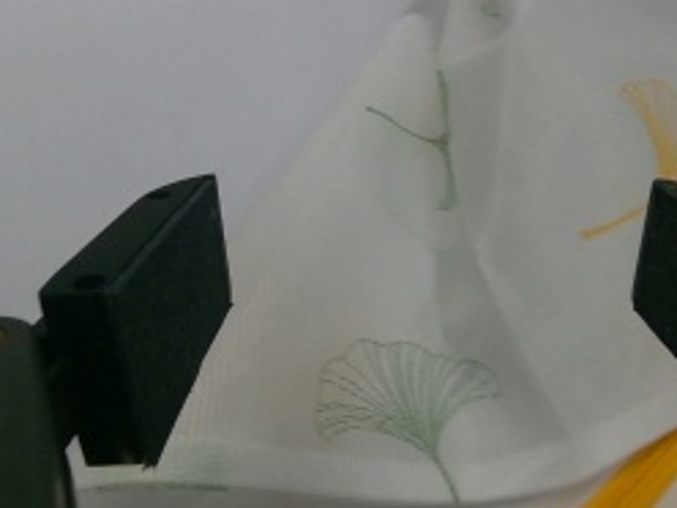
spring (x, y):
No spring visible
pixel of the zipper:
Zipper not found
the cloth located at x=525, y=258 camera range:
192 mm
